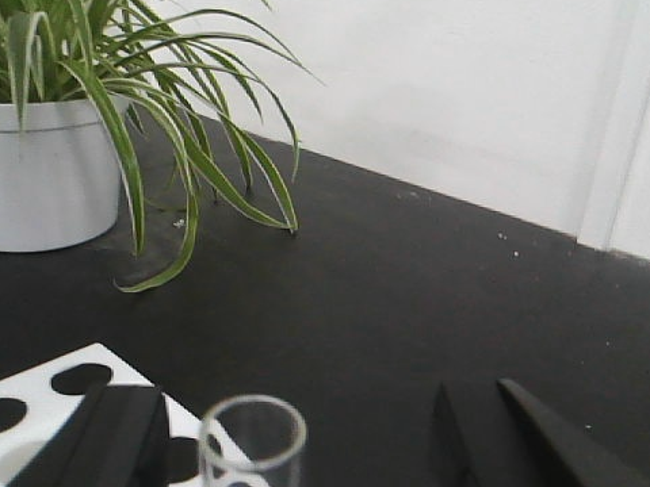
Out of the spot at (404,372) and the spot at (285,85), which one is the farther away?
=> The spot at (285,85).
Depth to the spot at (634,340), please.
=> 50.0cm.
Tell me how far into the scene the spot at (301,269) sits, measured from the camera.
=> 56.6cm.
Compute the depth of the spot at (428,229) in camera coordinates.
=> 66.8cm.
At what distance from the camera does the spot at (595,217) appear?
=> 64.9cm.
